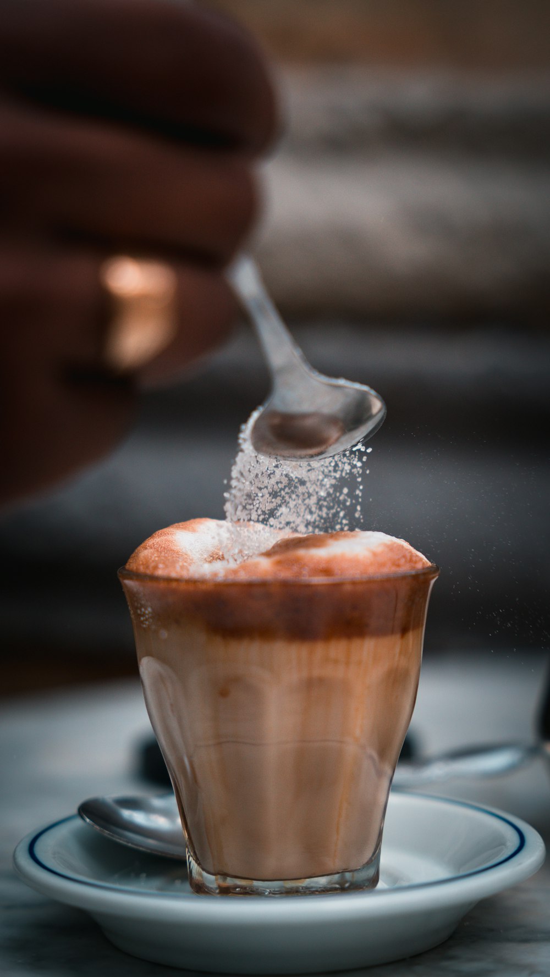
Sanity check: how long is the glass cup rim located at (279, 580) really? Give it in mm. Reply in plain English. Probably 71 millimeters.
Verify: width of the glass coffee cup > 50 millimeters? Yep.
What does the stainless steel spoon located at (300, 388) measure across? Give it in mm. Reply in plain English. Roughly 28 millimeters.
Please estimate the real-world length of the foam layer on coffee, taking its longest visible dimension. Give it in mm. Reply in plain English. About 69 millimeters.
